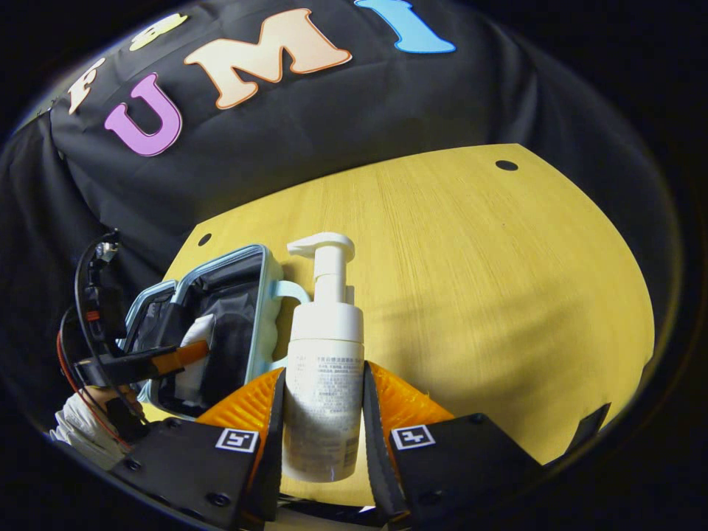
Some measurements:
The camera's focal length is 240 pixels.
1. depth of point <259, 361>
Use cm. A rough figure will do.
Around 25 centimeters.
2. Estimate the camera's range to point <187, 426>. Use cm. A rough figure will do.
Around 5 centimeters.
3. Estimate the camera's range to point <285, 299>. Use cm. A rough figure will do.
Around 37 centimeters.
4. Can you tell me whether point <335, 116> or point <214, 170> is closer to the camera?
Point <335, 116>.
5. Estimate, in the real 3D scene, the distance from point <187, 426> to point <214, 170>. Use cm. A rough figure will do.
Around 75 centimeters.
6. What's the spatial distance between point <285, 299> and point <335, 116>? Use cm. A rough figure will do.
Around 51 centimeters.
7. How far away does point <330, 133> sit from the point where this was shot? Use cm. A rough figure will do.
Around 53 centimeters.
